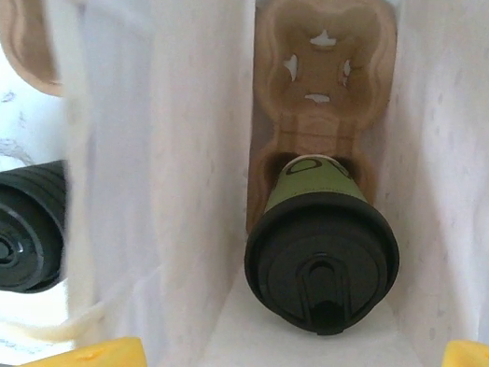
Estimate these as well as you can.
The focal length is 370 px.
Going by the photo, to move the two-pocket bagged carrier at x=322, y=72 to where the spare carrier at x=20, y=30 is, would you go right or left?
left
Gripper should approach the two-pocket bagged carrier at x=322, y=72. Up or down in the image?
up
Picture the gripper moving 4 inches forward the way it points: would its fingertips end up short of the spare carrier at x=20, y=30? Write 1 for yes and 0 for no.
1
